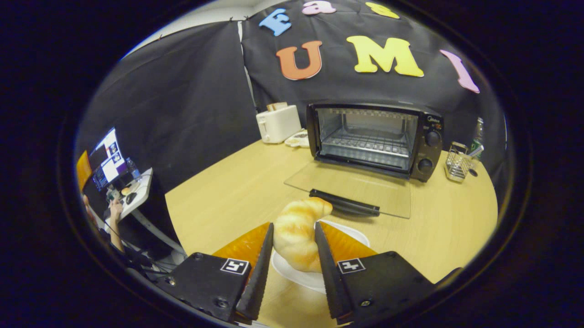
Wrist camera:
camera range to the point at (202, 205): 375 mm
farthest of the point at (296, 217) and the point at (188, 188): the point at (188, 188)
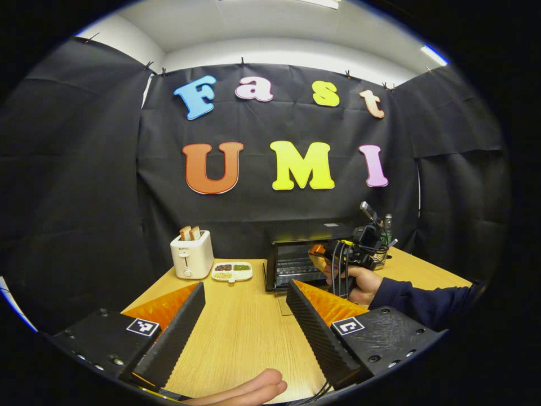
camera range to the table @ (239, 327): 313 mm
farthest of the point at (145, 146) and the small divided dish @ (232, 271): the point at (145, 146)
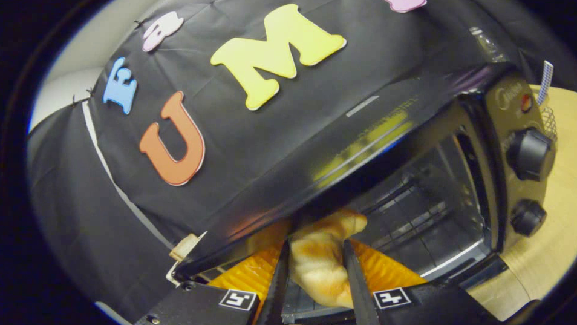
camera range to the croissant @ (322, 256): 117 mm
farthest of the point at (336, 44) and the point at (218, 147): the point at (218, 147)
